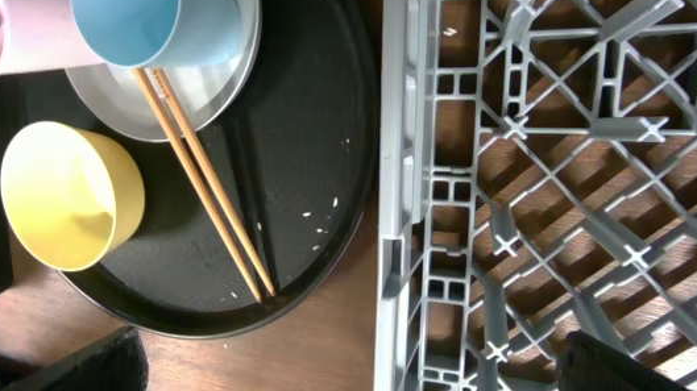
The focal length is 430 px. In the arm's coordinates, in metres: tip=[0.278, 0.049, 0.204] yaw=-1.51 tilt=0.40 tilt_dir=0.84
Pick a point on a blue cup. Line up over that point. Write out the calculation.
Blue cup: pixel (157, 16)
Spot straight below the gripper: (431, 210)
Gap right in the picture ≈ -0.182 m
Gap up in the picture ≈ 0.125 m
Picture right, in the arm's axes = (cos(yaw), sin(yaw)) = (cos(-1.51), sin(-1.51)) = (0.061, -0.998)
Picture up, in the arm's axes = (-sin(yaw), cos(yaw)) = (0.998, 0.061)
Move = gap right × picture right + gap up × picture up = -0.182 × (0.061, -0.998) + 0.125 × (0.998, 0.061) = (0.114, 0.189) m
Target = tip + move = (0.278, 0.049) + (0.114, 0.189) = (0.392, 0.238) m
Length of the move = √(0.114² + 0.189²) = 0.221 m
Lined up to begin with (within 0.02 m)? 0.221 ≥ 0.02, so no
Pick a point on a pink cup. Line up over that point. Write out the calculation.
Pink cup: pixel (37, 44)
Spot straight below the gripper: (431, 210)
Gap right in the picture ≈ -0.240 m
Gap up in the picture ≈ 0.103 m
Picture right, in the arm's axes = (cos(yaw), sin(yaw)) = (cos(-1.51), sin(-1.51)) = (0.061, -0.998)
Picture up, in the arm's axes = (-sin(yaw), cos(yaw)) = (0.998, 0.061)
Move = gap right × picture right + gap up × picture up = -0.240 × (0.061, -0.998) + 0.103 × (0.998, 0.061) = (0.088, 0.246) m
Target = tip + move = (0.278, 0.049) + (0.088, 0.246) = (0.366, 0.295) m
Length of the move = √(0.088² + 0.246²) = 0.261 m
Lined up to begin with (within 0.02 m)? 0.261 ≥ 0.02, so no
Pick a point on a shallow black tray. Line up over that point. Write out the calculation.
Shallow black tray: pixel (291, 141)
Spot straight below the gripper: (431, 210)
Gap right in the picture ≈ -0.107 m
Gap up in the picture ≈ 0.042 m
Picture right, in the arm's axes = (cos(yaw), sin(yaw)) = (cos(-1.51), sin(-1.51)) = (0.061, -0.998)
Picture up, in the arm's axes = (-sin(yaw), cos(yaw)) = (0.998, 0.061)
Move = gap right × picture right + gap up × picture up = -0.107 × (0.061, -0.998) + 0.042 × (0.998, 0.061) = (0.035, 0.109) m
Target = tip + move = (0.278, 0.049) + (0.035, 0.109) = (0.313, 0.158) m
Length of the move = √(0.035² + 0.109²) = 0.114 m
Lined up to begin with (within 0.02 m)? 0.114 ≥ 0.02, so no
